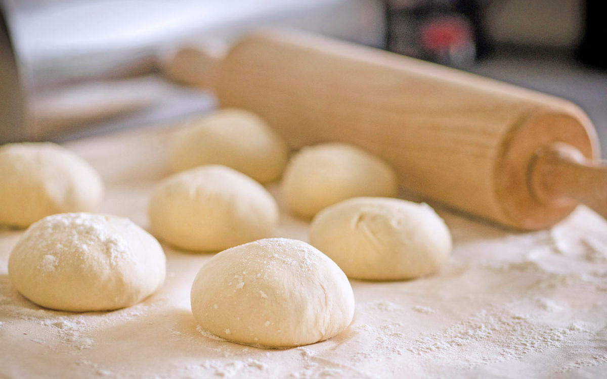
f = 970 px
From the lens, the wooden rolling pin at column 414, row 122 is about 25 inches away.
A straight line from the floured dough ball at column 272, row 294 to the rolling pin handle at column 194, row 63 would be 15 inches long.
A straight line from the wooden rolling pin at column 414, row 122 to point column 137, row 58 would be 12 inches long.
